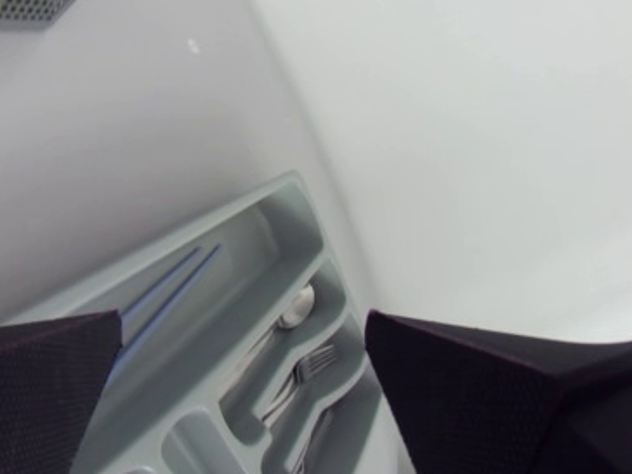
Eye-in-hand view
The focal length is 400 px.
Input: Estimate how far from the lens pixel (393, 44) is. Answer in a sentence.
Output: The range from the camera to pixel (393, 44) is 591 mm.
Input: Estimate how far from the lens pixel (526, 473) is. Answer in a sentence.
Output: The range from the camera to pixel (526, 473) is 53 mm.
Input: Estimate how far from the lens pixel (143, 341) is. Answer in a sentence.
Output: The range from the camera to pixel (143, 341) is 227 mm.
Input: Estimate how far from the lens pixel (94, 150) is. Answer in a sentence.
Output: The range from the camera to pixel (94, 150) is 238 mm.
Input: Estimate how far from the lens pixel (566, 47) is. Answer in a sentence.
Output: The range from the camera to pixel (566, 47) is 502 mm.
